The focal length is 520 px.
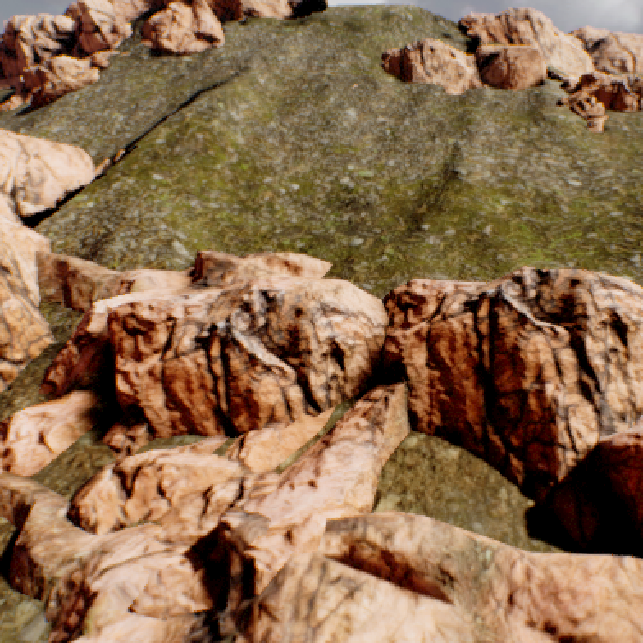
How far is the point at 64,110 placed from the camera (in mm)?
83843

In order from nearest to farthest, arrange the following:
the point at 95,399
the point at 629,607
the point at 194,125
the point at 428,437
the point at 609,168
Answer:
the point at 629,607 → the point at 428,437 → the point at 95,399 → the point at 609,168 → the point at 194,125

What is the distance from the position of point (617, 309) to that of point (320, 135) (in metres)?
50.3

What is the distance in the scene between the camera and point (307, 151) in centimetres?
6590

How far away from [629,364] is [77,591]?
27.8 meters

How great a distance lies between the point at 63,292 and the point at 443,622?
1589 inches

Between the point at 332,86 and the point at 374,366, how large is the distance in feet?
193

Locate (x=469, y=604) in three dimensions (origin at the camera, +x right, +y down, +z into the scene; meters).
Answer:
(5.81, 10.93, 19.74)

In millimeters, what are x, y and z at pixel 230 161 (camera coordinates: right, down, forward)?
(-10172, -18668, 62888)

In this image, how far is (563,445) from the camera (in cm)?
2344

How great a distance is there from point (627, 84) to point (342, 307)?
60.7 m

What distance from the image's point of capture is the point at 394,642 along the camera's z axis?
1798 centimetres

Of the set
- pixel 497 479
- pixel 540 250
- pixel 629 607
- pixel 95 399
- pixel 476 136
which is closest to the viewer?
pixel 629 607

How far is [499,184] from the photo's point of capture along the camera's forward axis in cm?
5258

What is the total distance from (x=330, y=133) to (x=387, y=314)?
41.0m

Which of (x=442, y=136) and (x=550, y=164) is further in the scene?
(x=442, y=136)

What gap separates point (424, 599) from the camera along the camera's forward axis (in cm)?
1989

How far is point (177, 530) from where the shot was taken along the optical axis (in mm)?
26089

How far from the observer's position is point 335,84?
78.6 metres

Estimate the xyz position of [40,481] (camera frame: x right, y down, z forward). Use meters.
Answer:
(-15.37, 8.87, 31.48)

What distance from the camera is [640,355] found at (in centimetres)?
2560

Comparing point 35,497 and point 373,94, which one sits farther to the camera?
point 373,94

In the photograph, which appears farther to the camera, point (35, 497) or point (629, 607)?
point (35, 497)
